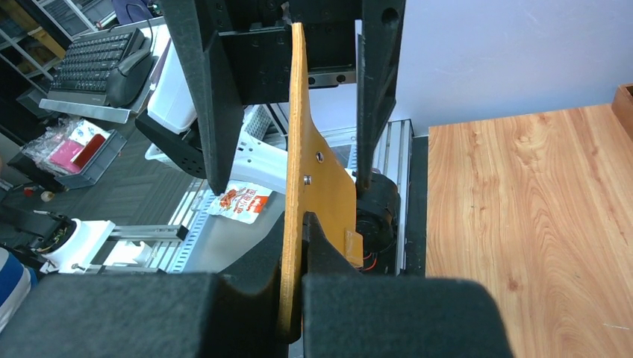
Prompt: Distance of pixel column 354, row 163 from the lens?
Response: 0.700 meters

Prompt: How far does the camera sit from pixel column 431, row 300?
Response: 0.032 meters

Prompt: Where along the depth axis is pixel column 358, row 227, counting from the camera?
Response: 0.448 meters

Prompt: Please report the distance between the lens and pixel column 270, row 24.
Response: 0.187 meters

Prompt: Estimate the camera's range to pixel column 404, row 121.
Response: 0.730 meters

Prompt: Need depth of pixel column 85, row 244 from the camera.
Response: 0.804 meters

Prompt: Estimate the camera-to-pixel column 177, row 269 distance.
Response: 0.698 meters

